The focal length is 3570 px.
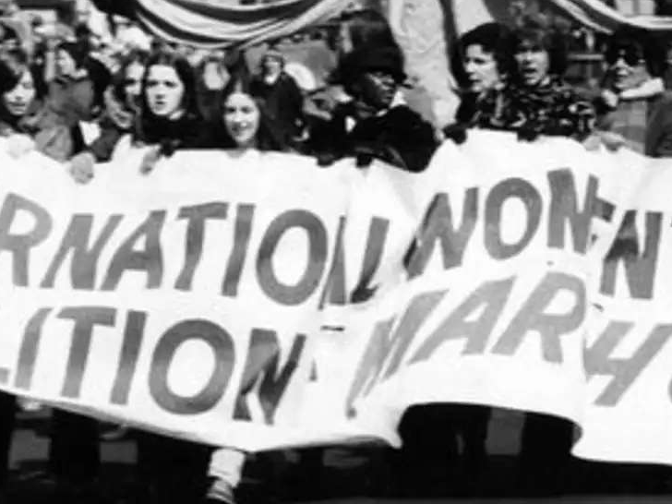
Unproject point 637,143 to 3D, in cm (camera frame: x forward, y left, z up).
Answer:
(1745, -147, 53)

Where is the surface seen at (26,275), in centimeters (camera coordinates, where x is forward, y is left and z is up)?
(1350, 117, -9)

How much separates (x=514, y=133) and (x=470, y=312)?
792 mm

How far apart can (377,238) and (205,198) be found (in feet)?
2.20

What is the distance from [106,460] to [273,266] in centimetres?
203

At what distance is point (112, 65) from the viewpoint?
26391 millimetres

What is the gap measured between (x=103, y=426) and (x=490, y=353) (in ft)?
11.6

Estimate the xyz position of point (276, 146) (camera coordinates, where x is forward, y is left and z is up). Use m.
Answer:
(13.84, 0.23, 0.41)

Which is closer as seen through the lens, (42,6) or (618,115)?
(618,115)

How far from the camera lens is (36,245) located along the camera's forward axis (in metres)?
13.6

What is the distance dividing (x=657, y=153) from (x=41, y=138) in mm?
2938

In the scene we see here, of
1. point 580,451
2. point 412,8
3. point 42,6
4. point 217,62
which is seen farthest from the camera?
point 42,6

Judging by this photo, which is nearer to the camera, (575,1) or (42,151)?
(42,151)

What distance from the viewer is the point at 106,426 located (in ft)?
53.4

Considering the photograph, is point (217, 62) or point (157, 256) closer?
point (157, 256)

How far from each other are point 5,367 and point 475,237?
6.05 ft

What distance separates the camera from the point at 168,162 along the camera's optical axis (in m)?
13.6

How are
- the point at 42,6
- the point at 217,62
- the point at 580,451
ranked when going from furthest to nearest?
the point at 42,6 → the point at 217,62 → the point at 580,451

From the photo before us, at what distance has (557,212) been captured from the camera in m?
13.5

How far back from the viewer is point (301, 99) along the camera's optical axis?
20.2m

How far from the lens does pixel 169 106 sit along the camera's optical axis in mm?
13750

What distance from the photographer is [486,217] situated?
13.5m

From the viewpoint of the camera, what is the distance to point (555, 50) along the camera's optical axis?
14.6 metres
